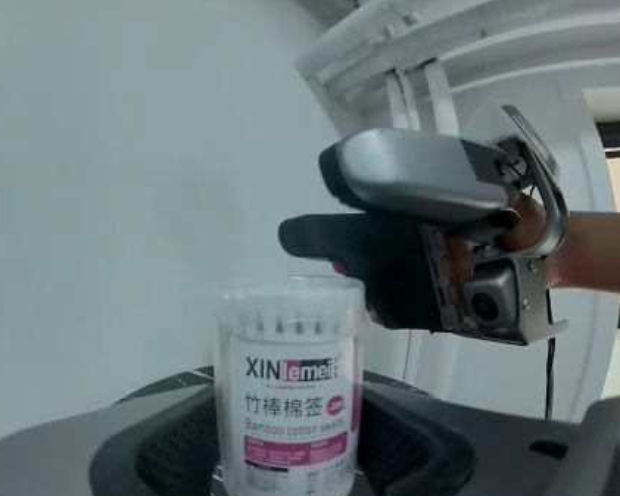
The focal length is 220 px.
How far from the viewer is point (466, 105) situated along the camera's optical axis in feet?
3.341

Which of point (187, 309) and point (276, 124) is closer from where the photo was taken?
point (187, 309)

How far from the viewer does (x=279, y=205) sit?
897 millimetres

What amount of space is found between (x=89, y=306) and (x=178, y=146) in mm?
542

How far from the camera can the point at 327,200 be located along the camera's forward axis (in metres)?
1.134

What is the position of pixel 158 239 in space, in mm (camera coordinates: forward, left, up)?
(557, 431, 36)

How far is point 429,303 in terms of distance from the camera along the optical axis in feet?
0.447

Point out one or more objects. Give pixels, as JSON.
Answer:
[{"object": "container", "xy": [287, 396]}]

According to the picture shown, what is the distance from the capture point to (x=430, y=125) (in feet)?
3.844

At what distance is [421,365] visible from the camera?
0.861 m

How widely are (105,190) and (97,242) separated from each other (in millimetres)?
143

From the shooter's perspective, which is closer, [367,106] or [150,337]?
[150,337]

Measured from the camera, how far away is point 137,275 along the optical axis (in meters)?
0.505

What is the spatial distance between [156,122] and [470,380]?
1.619m

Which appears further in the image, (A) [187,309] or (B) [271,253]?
(B) [271,253]

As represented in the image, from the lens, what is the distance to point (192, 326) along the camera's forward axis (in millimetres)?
600

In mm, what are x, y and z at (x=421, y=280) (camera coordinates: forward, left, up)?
(137, -73, -20)

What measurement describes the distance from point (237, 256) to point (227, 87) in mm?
670
